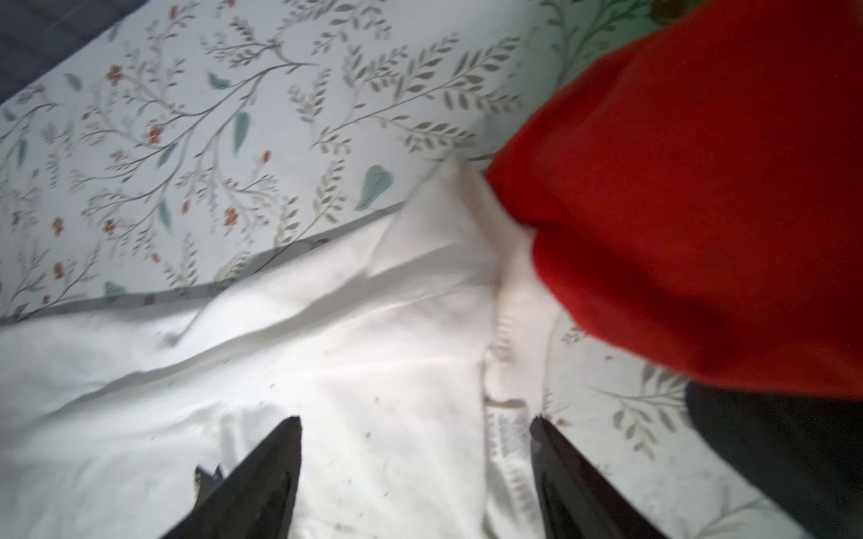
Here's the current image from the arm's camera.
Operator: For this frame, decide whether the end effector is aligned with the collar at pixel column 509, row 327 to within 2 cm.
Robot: no
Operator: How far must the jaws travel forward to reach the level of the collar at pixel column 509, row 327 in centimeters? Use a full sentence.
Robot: Ignoring sideways offset, the collar at pixel column 509, row 327 is ahead of the fingertips along the gripper's axis by 7.3 cm.
